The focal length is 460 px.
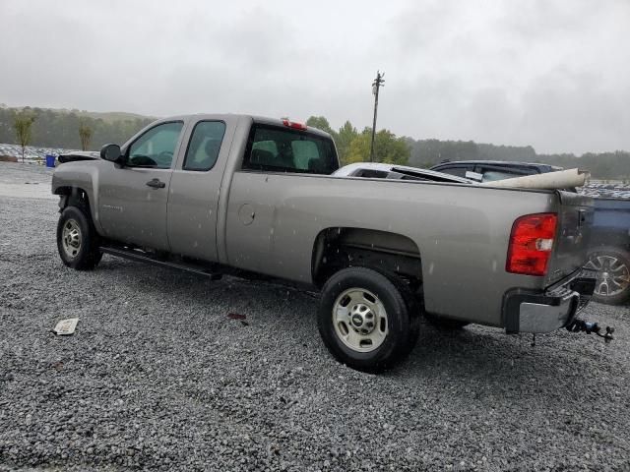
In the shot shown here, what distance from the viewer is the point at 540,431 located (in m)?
2.83

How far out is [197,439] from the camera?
242cm

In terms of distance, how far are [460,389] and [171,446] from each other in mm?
2003

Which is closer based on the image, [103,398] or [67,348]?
[103,398]

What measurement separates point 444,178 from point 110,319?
10.9 feet

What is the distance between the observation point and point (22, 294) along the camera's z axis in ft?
14.9

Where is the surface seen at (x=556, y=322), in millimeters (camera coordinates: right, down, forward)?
(1504, 536, 2877)

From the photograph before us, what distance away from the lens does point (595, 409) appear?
10.4 ft

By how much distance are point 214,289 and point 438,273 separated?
305 cm

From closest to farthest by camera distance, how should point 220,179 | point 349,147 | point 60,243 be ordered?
point 220,179 < point 60,243 < point 349,147

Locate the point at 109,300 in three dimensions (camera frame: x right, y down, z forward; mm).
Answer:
(-2045, 642, 4605)

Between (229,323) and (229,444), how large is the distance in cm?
191

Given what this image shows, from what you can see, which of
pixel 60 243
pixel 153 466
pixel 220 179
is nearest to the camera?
pixel 153 466

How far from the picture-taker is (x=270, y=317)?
4.52 m

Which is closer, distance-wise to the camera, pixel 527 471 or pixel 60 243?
pixel 527 471

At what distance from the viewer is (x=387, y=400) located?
3014 millimetres

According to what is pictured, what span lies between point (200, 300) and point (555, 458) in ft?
11.4

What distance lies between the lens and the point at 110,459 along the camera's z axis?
2.21 meters

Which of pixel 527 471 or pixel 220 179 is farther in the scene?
pixel 220 179

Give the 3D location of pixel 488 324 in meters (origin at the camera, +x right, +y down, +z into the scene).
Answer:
(1.10, 0.57, 2.94)

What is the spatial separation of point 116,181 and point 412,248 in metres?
3.44

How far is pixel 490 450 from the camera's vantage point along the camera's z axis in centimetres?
256

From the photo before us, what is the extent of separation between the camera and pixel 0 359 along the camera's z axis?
3123 mm
